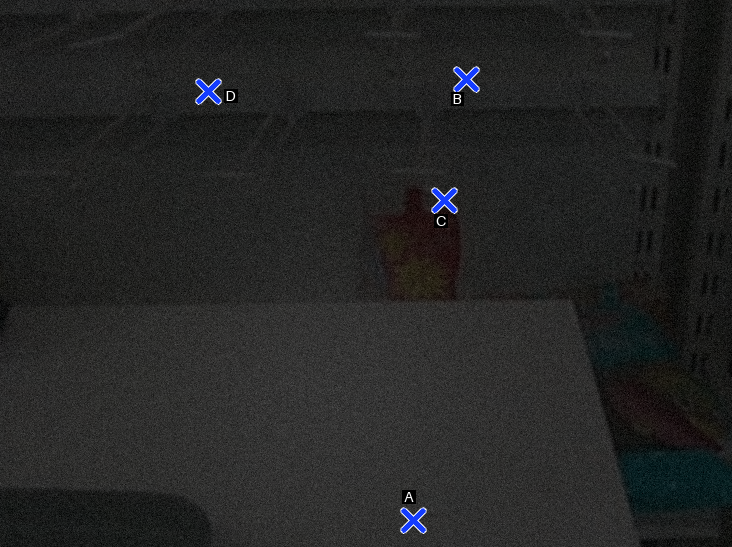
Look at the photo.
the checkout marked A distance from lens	0.51 m.
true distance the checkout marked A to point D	0.66 m.
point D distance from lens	1.08 m.
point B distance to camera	1.07 m.
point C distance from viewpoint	1.13 m.
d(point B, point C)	0.12 m.
